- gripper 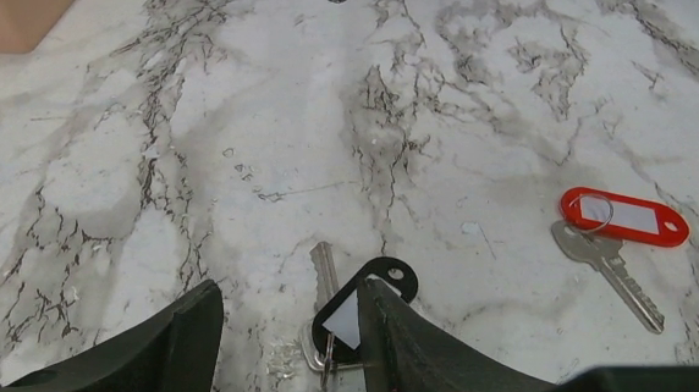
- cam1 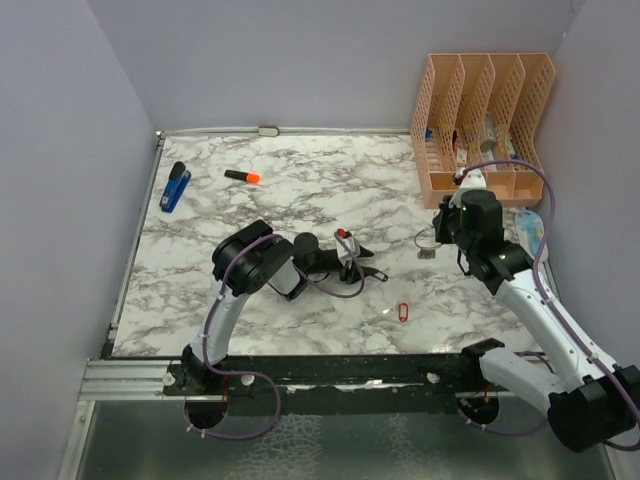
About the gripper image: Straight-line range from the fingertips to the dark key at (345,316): 1.2 inches.
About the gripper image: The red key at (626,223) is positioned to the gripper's right.
